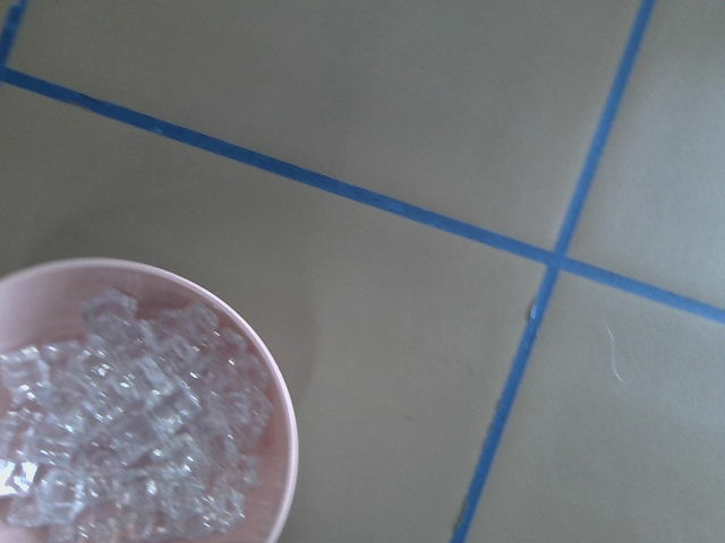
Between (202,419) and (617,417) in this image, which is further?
(617,417)

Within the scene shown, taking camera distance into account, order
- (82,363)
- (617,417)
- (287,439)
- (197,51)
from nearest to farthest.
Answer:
(287,439) → (82,363) → (197,51) → (617,417)

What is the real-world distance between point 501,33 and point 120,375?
333mm

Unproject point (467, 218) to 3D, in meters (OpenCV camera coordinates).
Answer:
(0.072, -0.036, 0.365)

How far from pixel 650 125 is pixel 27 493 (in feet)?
1.538

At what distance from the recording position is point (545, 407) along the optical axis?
1.225ft

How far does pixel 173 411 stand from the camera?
0.312m

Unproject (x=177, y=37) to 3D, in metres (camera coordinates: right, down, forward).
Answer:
(-0.125, -0.155, 0.349)

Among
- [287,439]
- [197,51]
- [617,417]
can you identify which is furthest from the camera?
[617,417]

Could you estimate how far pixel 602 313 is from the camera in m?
0.373

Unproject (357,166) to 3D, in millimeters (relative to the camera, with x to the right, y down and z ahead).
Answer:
(-4, -71, 359)

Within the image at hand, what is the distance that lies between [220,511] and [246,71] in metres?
0.283

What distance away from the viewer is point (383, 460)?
1.206 feet

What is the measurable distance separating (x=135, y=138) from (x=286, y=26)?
0.414ft

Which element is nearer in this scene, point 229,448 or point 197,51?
point 229,448

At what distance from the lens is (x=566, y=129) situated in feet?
1.206

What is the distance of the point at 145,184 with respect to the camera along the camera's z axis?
35.1 centimetres

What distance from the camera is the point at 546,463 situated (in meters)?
0.375

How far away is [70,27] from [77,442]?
0.266m

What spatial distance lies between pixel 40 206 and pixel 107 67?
0.103m

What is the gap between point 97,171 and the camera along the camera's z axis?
34.9cm

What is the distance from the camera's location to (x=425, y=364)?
1.203 feet

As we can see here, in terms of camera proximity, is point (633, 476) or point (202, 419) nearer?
point (202, 419)
